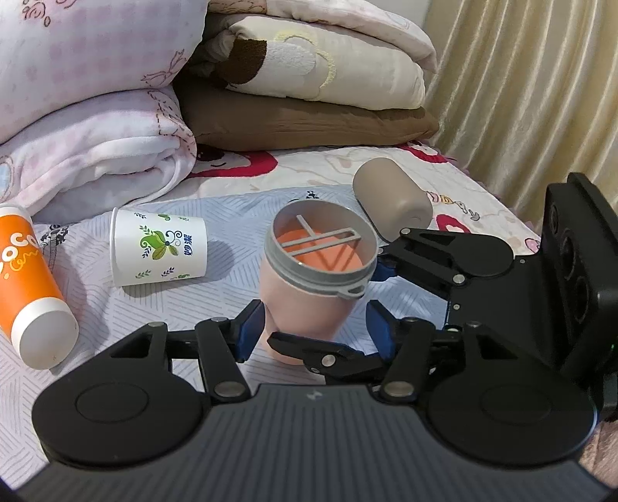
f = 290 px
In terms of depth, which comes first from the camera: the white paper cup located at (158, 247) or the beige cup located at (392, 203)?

The white paper cup.

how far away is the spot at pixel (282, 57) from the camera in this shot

0.387 m.

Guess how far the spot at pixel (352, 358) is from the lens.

0.131 m.

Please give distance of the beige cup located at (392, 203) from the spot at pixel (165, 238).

0.244 m.

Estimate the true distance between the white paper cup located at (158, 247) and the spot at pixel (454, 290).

0.204 m.

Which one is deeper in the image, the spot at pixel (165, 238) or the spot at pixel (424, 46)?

The spot at pixel (424, 46).

